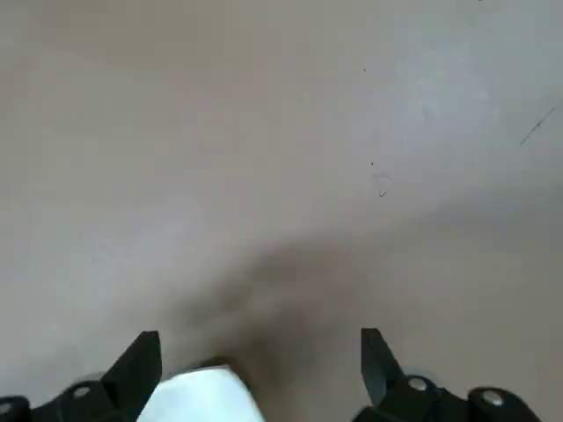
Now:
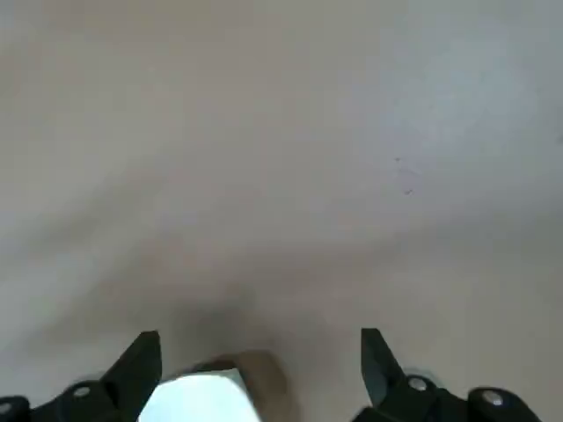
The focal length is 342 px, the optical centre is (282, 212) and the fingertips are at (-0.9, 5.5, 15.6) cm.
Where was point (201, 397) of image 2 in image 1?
[200, 392]
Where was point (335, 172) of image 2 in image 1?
[317, 176]
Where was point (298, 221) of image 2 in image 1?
[287, 224]
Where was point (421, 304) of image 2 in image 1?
[410, 301]
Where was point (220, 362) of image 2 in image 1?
[218, 358]
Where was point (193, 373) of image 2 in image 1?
[192, 369]
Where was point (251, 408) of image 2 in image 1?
[250, 403]
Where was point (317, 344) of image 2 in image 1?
[312, 341]
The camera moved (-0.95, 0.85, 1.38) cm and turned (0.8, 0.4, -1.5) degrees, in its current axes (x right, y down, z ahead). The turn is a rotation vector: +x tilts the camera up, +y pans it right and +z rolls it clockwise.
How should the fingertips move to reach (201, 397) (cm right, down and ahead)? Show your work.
Match in image 1: (200, 392)
Lens distortion: small
With the camera's turn undone = (200, 392) rotated by (-0.8, -0.4, 1.5) degrees = (192, 396)
Disparity in x = 192 - 201 = -9 px, too small to triangulate
Depth by eye ~ 30.6 cm
Right of the camera ~ -7.4 cm
Down from the camera ~ 16.8 cm
From the fingertips = (right, down, depth) - fingertips = (-7.4, 16.8, 30.6) - (-0.9, 5.5, 15.6) = (-6.5, 11.3, 15.0) cm
Would closing now pinch that exact spot? no
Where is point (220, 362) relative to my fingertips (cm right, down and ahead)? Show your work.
Match in image 1: (218, 358)
Lens distortion: small
With the camera's turn undone = (218, 358) rotated by (-0.8, -0.4, 1.5) degrees = (211, 362)
Disparity in x = 211 - 220 = -9 px, too small to triangulate
Depth by eye ~ 32.3 cm
Right of the camera = (x - centre x) * depth / focal length = (220 - 282) * 32.3 / 342 = -5.9 cm
Down from the camera = (y - centre y) * depth / focal length = (362 - 212) * 32.3 / 342 = 14.2 cm
From the fingertips = (right, down, depth) - fingertips = (-5.9, 14.2, 32.3) - (-0.9, 5.5, 15.6) = (-5.0, 8.7, 16.7) cm
Would closing now pinch that exact spot? no
